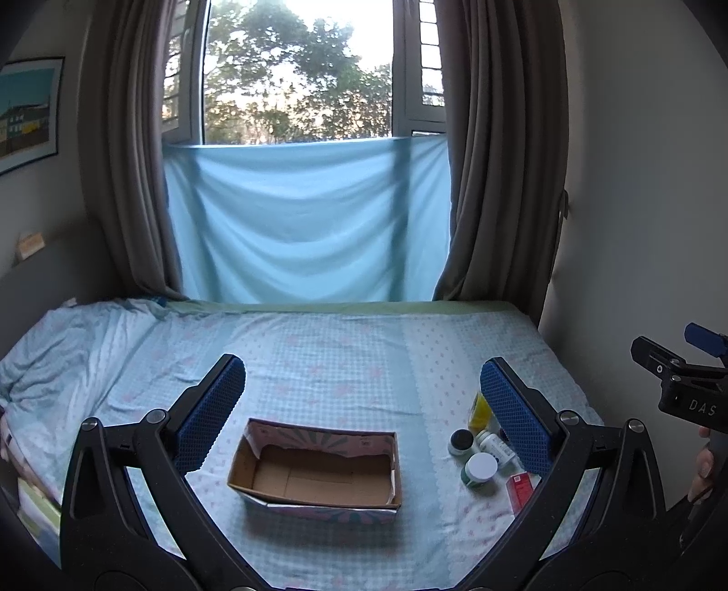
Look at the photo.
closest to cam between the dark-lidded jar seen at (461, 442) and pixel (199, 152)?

The dark-lidded jar seen at (461, 442) is the nearer one.

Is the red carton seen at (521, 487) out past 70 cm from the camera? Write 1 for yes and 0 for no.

0

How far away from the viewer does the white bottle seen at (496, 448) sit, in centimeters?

It's 48.0 cm away.

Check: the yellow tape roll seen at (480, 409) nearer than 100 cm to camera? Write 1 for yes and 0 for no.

1

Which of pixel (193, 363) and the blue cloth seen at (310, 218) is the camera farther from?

The blue cloth seen at (310, 218) is more distant.

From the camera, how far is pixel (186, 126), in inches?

36.3 in or so.

